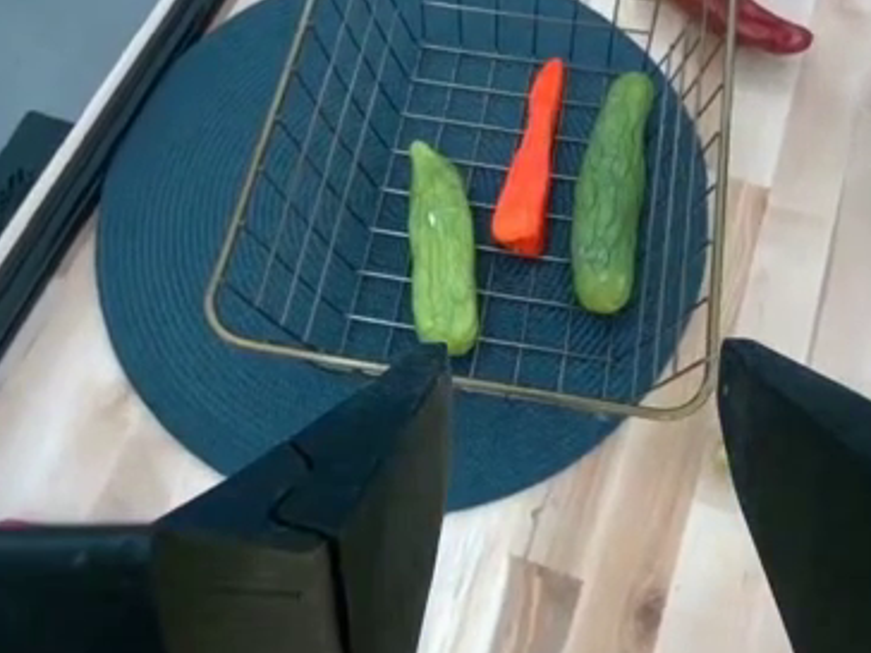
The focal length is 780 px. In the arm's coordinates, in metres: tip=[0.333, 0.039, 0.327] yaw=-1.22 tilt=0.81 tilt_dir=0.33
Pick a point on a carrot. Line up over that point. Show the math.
Carrot: at (518, 230)
Where the gripper would land: (518, 557)
Gap right in the picture: about -0.002 m
Gap up in the picture: about 0.176 m
Picture right, in the arm's axes = (cos(yaw), sin(yaw)) = (cos(-1.22), sin(-1.22)) = (0.344, -0.939)
Picture up, in the arm's axes = (-sin(yaw), cos(yaw)) = (0.939, 0.344)
Move = gap right * picture right + gap up * picture up = -0.002 * (0.344, -0.939) + 0.176 * (0.939, 0.344) = (0.165, 0.062) m
New position = tip + move = (0.333, 0.039) + (0.165, 0.062) = (0.498, 0.101) m
Distance to move = sqrt(0.165^2 + 0.062^2) = 0.176 m
Lined up to begin with (within 0.02 m)? 0.176 >= 0.02, so no
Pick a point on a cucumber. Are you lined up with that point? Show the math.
Cucumber: at (608, 190)
Where the gripper would land: (518, 557)
Gap right in the picture: about 0.051 m
Gap up in the picture: about 0.198 m
Picture right, in the arm's axes = (cos(yaw), sin(yaw)) = (cos(-1.22), sin(-1.22)) = (0.344, -0.939)
Picture up, in the arm's axes = (-sin(yaw), cos(yaw)) = (0.939, 0.344)
Move = gap right * picture right + gap up * picture up = 0.051 * (0.344, -0.939) + 0.198 * (0.939, 0.344) = (0.203, 0.020) m
New position = tip + move = (0.333, 0.039) + (0.203, 0.020) = (0.536, 0.059) m
Distance to move = sqrt(0.203^2 + 0.020^2) = 0.204 m
Lined up (within 0.02 m)? 0.204 >= 0.02, so no
